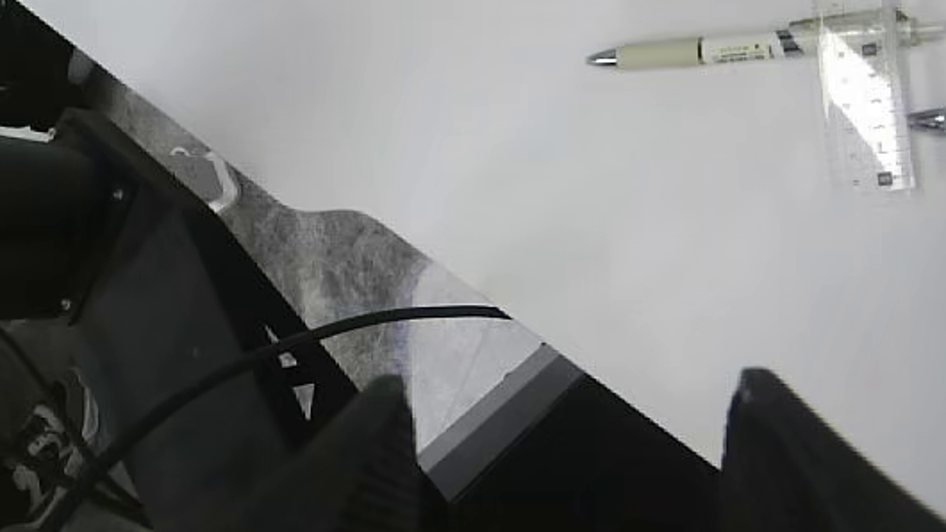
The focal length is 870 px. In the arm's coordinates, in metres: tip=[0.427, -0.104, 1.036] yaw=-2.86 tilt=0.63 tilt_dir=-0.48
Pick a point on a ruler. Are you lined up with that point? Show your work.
Ruler: at (852, 15)
Where the gripper would land if lowered vertically: (850, 272)
Offset right in the picture ≈ 0.002 m
Offset up in the picture ≈ 0.100 m
Picture right, in the arm's axes = (cos(yaw), sin(yaw)) = (cos(-2.86), sin(-2.86)) = (-0.961, -0.278)
Picture up, in the arm's axes = (-sin(yaw), cos(yaw)) = (0.278, -0.961)
Move = offset right × picture right + offset up × picture up = 0.002 × (-0.961, -0.278) + 0.100 × (0.278, -0.961) = (0.026, -0.097) m
New position = tip + move = (0.427, -0.104) + (0.026, -0.097) = (0.453, -0.201) m
Distance to move = √(0.026² + (-0.097)²) = 0.100 m
Lined up (within 0.02 m)? 0.100 ≥ 0.02, so no
